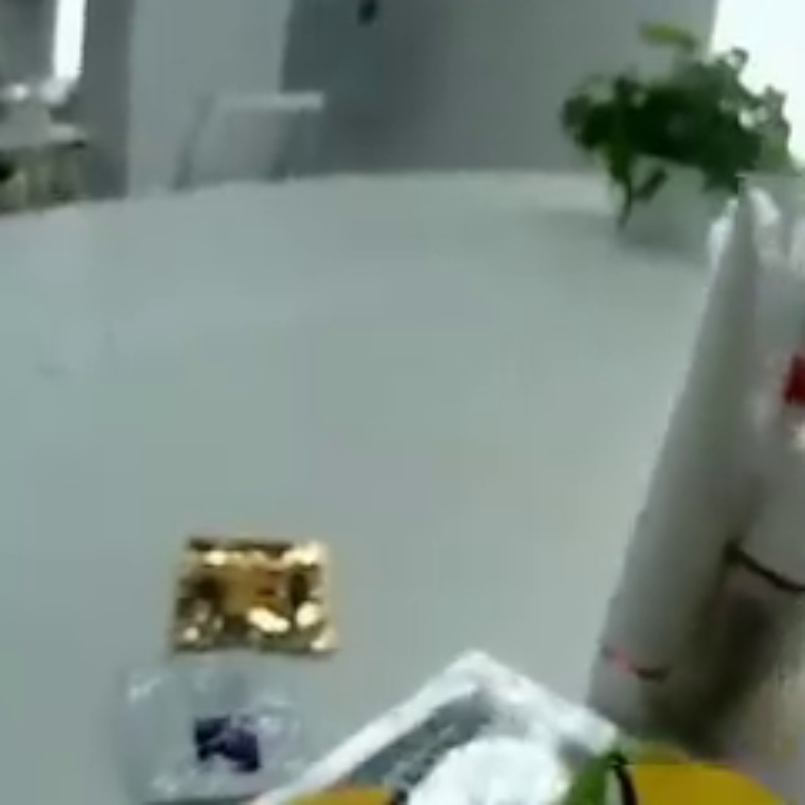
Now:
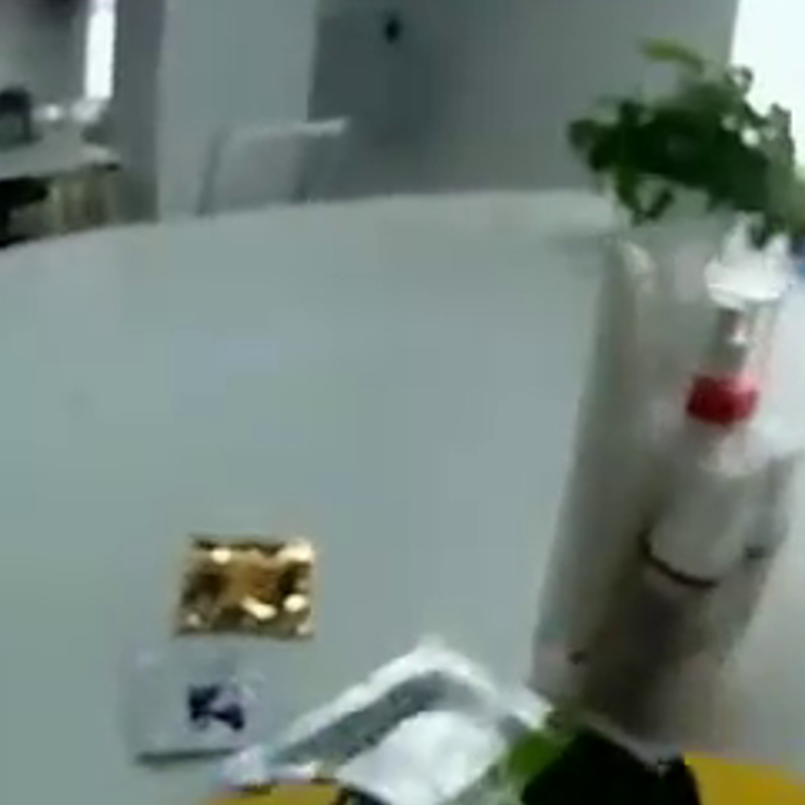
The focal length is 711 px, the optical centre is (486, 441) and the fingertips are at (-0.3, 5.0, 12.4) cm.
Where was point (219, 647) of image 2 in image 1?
[223, 668]
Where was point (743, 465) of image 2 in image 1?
out of view
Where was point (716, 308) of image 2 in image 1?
out of view
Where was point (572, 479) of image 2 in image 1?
[661, 470]
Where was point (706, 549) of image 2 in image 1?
[802, 550]
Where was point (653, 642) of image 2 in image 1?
[740, 655]
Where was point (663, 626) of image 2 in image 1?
[753, 636]
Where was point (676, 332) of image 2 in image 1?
[783, 304]
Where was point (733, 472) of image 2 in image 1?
out of view
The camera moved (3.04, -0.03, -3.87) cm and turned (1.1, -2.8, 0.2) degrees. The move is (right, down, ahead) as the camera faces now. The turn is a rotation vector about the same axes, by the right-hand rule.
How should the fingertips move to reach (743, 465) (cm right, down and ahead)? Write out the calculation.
Match in image 1: out of view, so can't triangulate
Estimated depth ~ 21.9 cm
Right of the camera ~ 8.3 cm
Down from the camera ~ 0.8 cm
From the fingertips = (right, down, depth) - fingertips = (8.3, 0.8, 21.9) - (-0.3, 5.0, 12.4) = (8.6, -4.2, 9.5) cm
If I closed now, would that point be between the fingertips? no
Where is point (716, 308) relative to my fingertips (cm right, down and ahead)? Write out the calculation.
Match in image 1: out of view, so can't triangulate
Estimated depth ~ 23.4 cm
Right of the camera ~ 7.9 cm
Down from the camera ~ -4.6 cm
From the fingertips = (right, down, depth) - fingertips = (7.9, -4.6, 23.4) - (-0.3, 5.0, 12.4) = (8.2, -9.6, 11.0) cm
If I closed now, would that point be between the fingertips? no
